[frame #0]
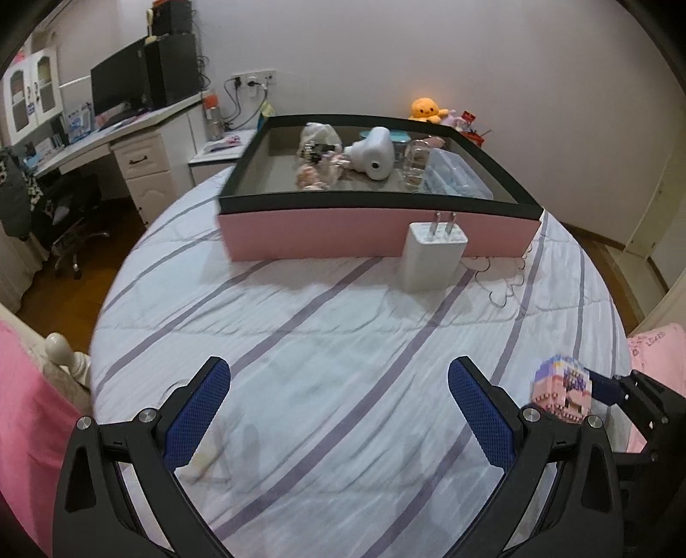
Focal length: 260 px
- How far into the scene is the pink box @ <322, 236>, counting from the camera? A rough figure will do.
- Its depth is about 19 cm.
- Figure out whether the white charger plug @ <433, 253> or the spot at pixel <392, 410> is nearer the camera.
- Pretty sure it's the spot at pixel <392, 410>.
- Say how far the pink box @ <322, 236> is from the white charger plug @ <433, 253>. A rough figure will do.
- Somewhere around 8 cm.
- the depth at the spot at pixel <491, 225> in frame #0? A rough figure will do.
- Depth: 19 cm.
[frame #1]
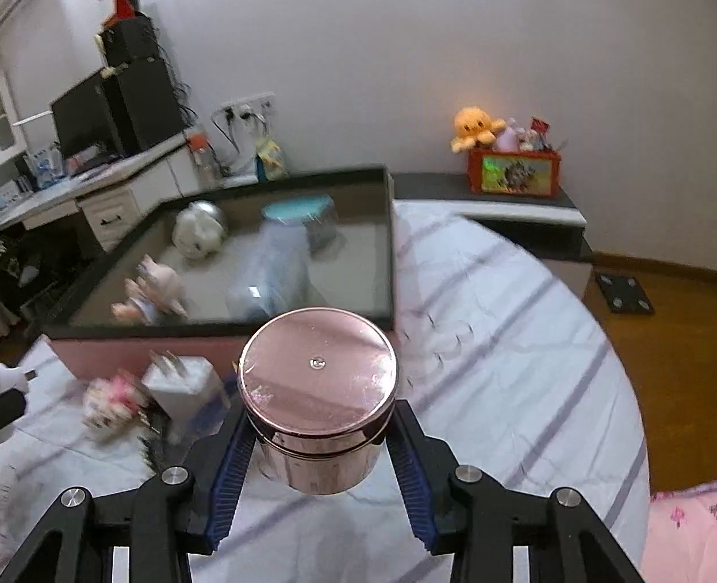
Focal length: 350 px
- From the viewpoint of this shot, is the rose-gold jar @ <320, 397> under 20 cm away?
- yep
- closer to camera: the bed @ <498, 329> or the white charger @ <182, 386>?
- It looks like the white charger is nearer.
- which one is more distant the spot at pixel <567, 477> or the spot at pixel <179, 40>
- The spot at pixel <179, 40>.
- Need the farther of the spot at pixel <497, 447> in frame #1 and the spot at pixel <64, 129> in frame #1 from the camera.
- The spot at pixel <64, 129> in frame #1 sits farther back.
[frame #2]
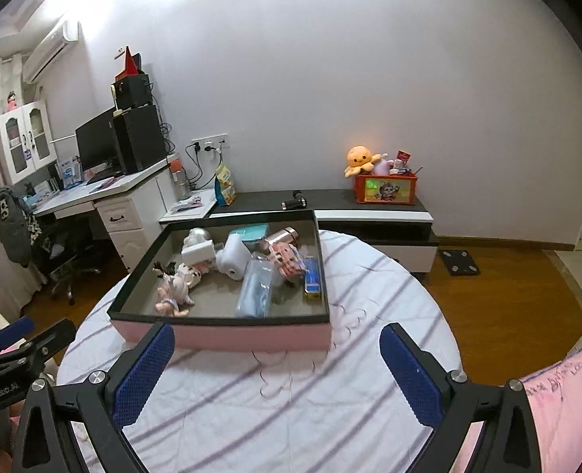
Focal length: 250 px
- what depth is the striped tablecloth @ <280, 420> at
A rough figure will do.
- That's 18 cm.
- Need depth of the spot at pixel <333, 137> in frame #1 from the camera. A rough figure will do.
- Around 133 cm.
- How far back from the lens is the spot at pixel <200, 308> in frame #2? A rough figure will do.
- Around 31 cm.
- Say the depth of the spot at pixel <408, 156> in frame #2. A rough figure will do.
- About 125 cm.
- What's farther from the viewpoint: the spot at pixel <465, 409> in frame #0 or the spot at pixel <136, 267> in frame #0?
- the spot at pixel <136, 267> in frame #0
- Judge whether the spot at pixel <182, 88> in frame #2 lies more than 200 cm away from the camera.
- nope
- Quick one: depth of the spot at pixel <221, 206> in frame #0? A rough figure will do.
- I'd estimate 17 cm.
